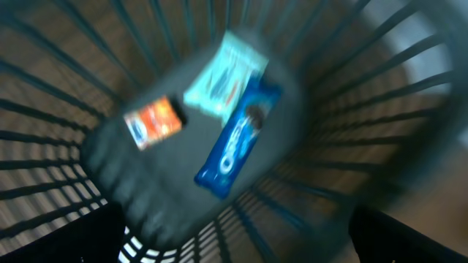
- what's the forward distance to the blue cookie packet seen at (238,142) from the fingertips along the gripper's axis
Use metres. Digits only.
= 0.26
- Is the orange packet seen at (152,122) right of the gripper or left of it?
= left
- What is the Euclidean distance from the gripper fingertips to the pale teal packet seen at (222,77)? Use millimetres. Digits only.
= 324
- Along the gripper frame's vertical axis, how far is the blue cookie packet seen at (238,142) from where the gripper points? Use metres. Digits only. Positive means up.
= -0.11
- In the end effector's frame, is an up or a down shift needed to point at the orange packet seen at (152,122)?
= down
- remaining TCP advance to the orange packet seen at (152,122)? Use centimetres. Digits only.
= 26
